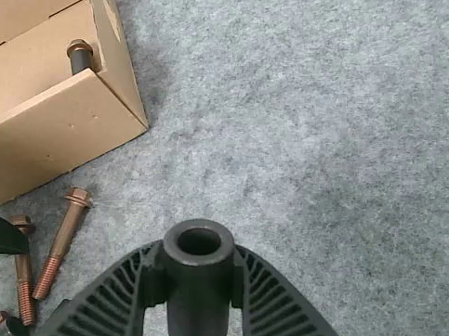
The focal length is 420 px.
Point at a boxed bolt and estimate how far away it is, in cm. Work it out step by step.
Pixel: (80, 54)
Edge pixels: (69, 58), (92, 54)
Apparent size = √((92 − 69)² + (58 − 54)²) = 23 px
True size ≈ 1.8 cm
Depth = focal length × true size / apparent size = 420 × 1.8 / 23 = 32.9 cm
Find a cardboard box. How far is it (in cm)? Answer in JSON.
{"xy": [37, 134], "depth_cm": 26.6}
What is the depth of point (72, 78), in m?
0.244
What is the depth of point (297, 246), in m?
0.231
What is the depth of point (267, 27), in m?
0.307
